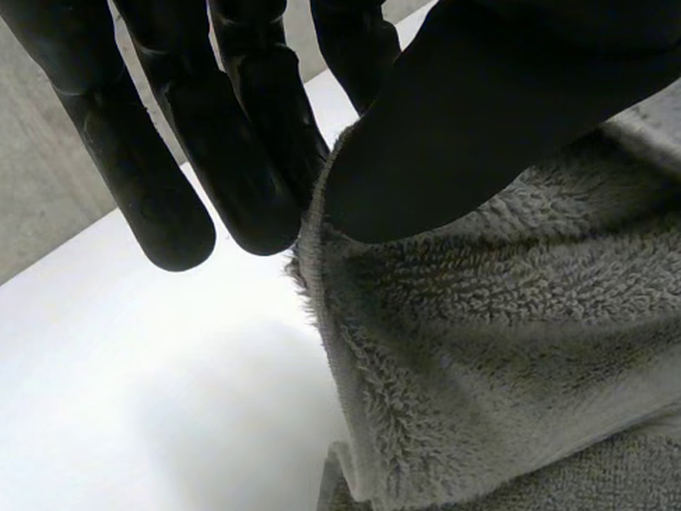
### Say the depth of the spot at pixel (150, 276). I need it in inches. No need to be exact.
Roughly 17 inches from the viewpoint.

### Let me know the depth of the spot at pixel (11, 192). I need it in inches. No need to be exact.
Looks like 21 inches.

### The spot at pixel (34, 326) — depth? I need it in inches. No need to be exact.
Roughly 17 inches from the viewpoint.

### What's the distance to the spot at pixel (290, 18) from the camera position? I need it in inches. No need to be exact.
About 28 inches.

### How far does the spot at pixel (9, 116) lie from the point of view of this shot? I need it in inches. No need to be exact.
The depth is 21 inches.

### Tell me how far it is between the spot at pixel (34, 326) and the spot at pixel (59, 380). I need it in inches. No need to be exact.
That's roughly 4 inches.

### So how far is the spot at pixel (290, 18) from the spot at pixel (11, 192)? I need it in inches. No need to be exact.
Roughly 16 inches in a straight line.

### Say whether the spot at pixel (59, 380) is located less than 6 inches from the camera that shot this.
No.

